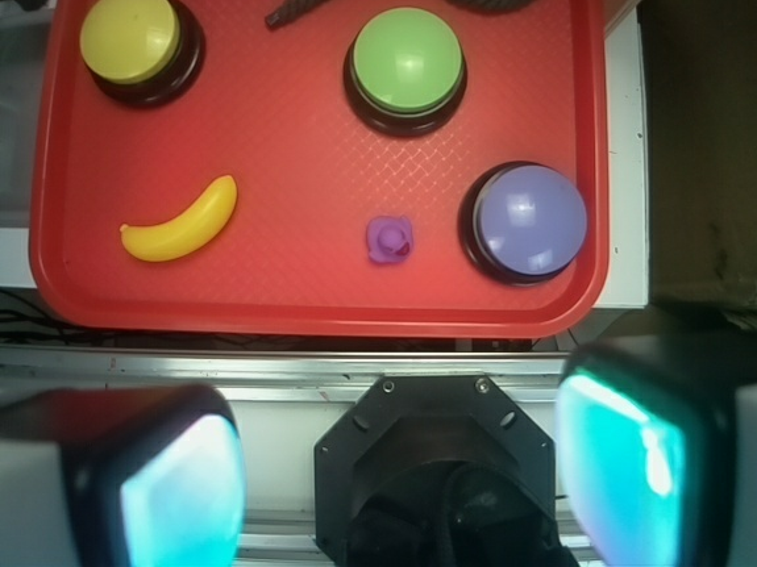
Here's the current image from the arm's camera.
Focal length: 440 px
From the camera's view, does putting your hand on the left side of the purple button seen at (529, 220) and pushing move the purple button seen at (529, 220) toward the glossy yellow toy banana? Return JSON.
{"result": "no"}
Would the glossy yellow toy banana mostly fit inside a crop of the image's left half? Return JSON.
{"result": "yes"}
Tearing strips off a print of this image starting at its top, which of the purple button seen at (529, 220) or the pale green button seen at (408, 66) is torn away first? Return JSON.
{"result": "the pale green button"}
After a horizontal flip of this frame, like a selfie preview, where would the purple button seen at (529, 220) appear: right or left? Return JSON.
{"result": "left"}
